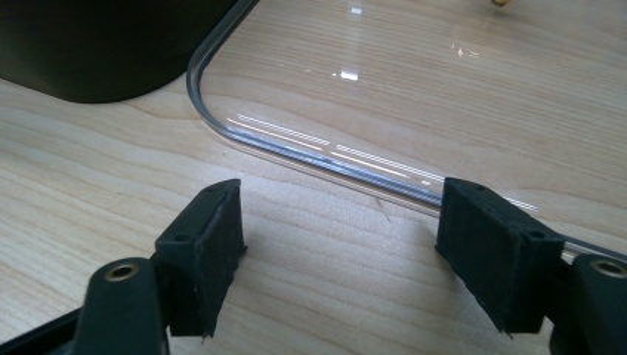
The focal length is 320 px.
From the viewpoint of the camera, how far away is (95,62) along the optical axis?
12.0 centimetres

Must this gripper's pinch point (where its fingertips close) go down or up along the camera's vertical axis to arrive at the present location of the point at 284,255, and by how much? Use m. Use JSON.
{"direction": "down", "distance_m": 0.019}

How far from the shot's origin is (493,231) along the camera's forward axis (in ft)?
0.223

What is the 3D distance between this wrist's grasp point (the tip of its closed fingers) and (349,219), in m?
0.009

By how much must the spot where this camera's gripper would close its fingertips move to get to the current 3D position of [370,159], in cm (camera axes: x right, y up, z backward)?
(1.3, 1.3, -1.0)

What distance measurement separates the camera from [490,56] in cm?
15.1

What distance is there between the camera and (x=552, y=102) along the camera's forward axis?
137 mm

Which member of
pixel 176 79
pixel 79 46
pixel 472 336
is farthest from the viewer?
pixel 176 79

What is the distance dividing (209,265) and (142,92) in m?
0.104

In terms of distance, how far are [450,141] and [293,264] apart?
0.254 ft

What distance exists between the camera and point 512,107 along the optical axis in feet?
0.444

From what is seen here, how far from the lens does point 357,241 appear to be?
10.6 centimetres

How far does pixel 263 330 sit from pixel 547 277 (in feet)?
0.235

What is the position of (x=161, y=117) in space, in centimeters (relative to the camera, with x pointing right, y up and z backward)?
(-6.2, 2.5, -13.3)

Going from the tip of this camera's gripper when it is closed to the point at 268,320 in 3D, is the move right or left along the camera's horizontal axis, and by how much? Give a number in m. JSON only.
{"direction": "left", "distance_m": 0.022}

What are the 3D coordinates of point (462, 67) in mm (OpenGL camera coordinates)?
(69, 51, -148)

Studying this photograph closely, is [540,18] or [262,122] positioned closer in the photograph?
[262,122]

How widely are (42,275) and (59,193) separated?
3.0 cm

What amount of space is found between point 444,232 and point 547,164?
6.5cm

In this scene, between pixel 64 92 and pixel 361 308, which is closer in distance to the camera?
pixel 361 308

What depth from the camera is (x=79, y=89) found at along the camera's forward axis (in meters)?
0.128

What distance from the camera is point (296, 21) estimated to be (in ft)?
0.538

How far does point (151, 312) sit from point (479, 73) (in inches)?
6.13

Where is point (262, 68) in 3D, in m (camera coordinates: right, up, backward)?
(-0.023, 0.049, -0.147)

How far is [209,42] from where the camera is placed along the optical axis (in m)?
0.150

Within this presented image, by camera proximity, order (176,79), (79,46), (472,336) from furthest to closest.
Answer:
(176,79), (79,46), (472,336)

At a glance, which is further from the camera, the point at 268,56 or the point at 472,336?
the point at 268,56
